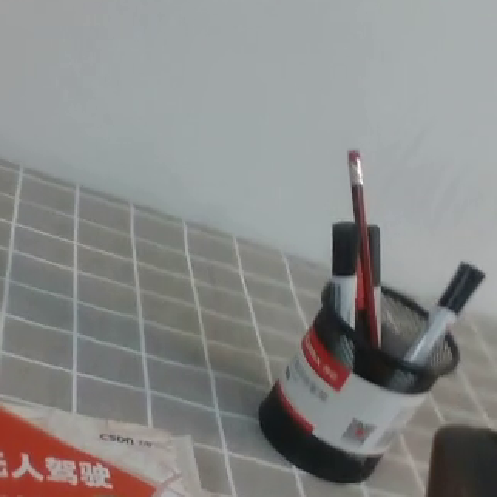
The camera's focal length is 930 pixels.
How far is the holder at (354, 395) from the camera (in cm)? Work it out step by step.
Physical span ~ 12.5 cm
Opposite edges: (286, 458), (412, 300)
Span in the image = sqrt((412 - 286)**2 + (458 - 300)**2) = 202 px
Distance from the camera = focal length * physical span / span in the image = 930 * 12.5 / 202 = 57.5 cm
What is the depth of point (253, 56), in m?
0.712
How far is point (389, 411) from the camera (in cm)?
54.1
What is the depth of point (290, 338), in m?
0.681
